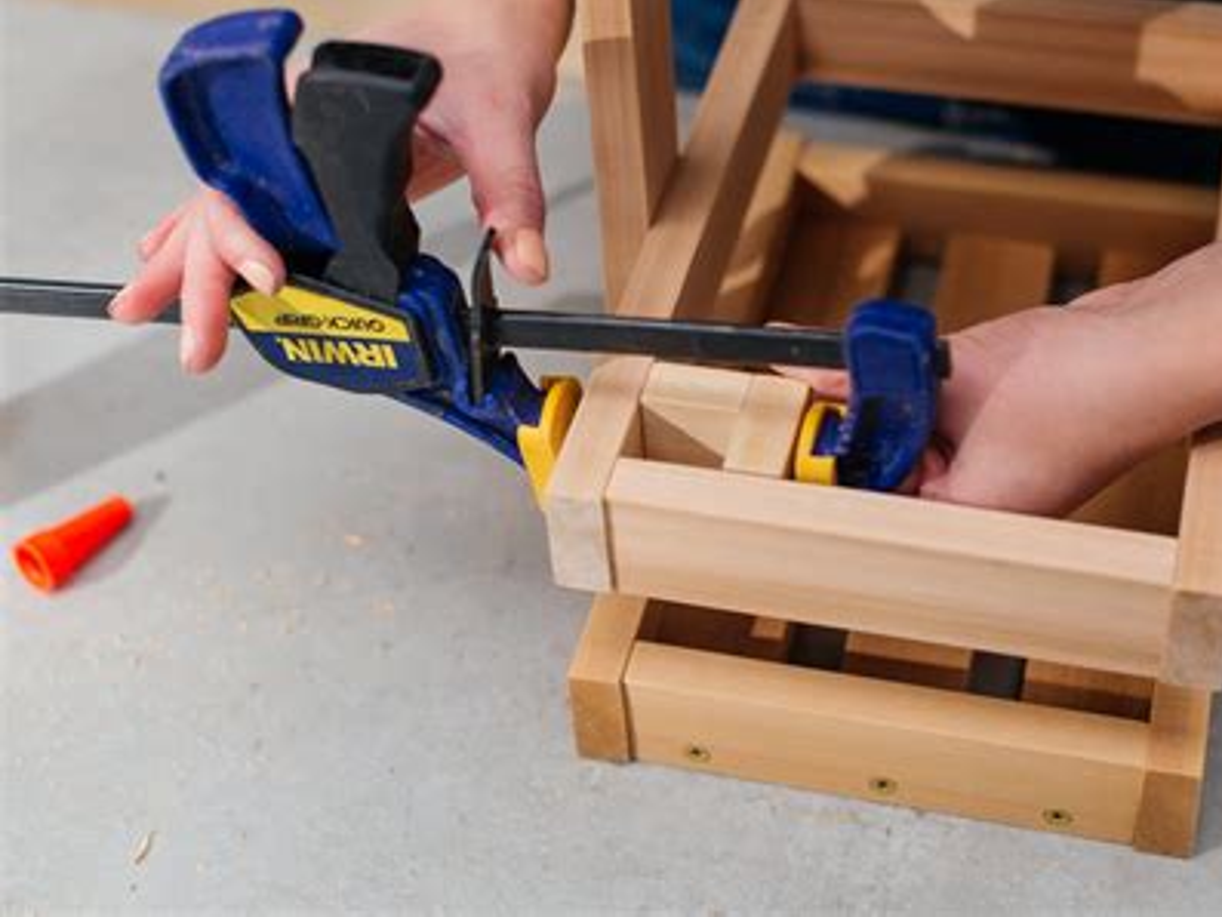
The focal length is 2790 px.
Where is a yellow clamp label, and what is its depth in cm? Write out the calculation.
Pixel: (315, 315)
Edge pixels: (232, 306), (407, 330)
Apparent size = sqrt((407 - 232)^2 + (330 - 306)^2) = 177 px
True size: about 5.8 cm
Distance = focal length * true size / apparent size = 2790 * 5.8 / 177 = 91.4 cm
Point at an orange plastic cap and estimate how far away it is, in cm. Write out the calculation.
Pixel: (69, 543)
Edge pixels: (23, 573), (130, 503)
Apparent size = sqrt((130 - 23)^2 + (573 - 503)^2) = 128 px
True size: about 5.0 cm
Distance = focal length * true size / apparent size = 2790 * 5.0 / 128 = 109.0 cm
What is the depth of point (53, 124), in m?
1.326
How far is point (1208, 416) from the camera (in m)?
0.912
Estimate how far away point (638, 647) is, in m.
0.981
